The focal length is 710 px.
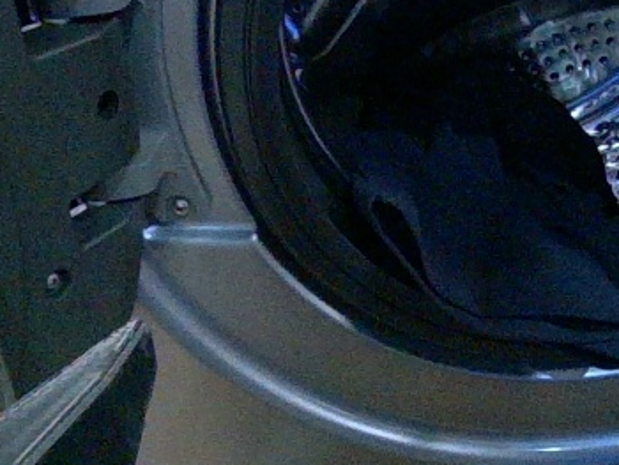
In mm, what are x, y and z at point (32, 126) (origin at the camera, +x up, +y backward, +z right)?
(39, -264, -100)

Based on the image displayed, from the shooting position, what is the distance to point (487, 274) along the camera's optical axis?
1.380 ft

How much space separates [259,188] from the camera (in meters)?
0.37

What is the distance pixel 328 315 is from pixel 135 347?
12.78 inches

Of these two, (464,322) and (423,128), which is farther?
(423,128)

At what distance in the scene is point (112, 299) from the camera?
1.120 feet

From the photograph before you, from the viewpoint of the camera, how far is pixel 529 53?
73.9cm

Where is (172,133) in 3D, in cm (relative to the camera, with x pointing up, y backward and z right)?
(4.8, -34.5, -6.5)

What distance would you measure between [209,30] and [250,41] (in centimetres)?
1.8

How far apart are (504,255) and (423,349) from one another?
0.256 feet

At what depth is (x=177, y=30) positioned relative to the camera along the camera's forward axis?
314 millimetres

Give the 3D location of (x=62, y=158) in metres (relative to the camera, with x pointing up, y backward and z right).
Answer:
(0.029, -0.282, -0.095)

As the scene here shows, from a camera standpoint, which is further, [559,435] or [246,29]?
[559,435]

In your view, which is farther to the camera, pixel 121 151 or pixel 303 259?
pixel 303 259

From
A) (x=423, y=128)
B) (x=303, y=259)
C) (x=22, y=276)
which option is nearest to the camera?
(x=22, y=276)

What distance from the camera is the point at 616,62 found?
690 mm

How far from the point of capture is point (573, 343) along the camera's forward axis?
0.39 metres

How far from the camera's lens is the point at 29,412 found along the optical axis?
0.08 m

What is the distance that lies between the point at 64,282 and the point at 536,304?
253 mm

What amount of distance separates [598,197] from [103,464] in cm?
52.4

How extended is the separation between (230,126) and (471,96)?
447 millimetres

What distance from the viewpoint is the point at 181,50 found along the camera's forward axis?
1.052 feet

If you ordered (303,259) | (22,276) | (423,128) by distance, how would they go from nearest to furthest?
(22,276)
(303,259)
(423,128)
